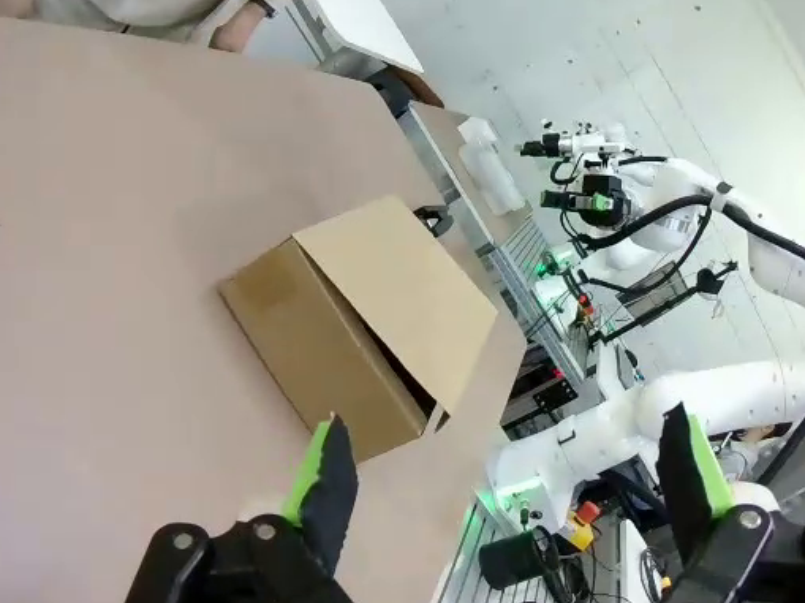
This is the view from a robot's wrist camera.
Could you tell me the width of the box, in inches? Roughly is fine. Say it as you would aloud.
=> Seven inches.
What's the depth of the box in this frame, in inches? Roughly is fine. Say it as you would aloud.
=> Sixteen inches.
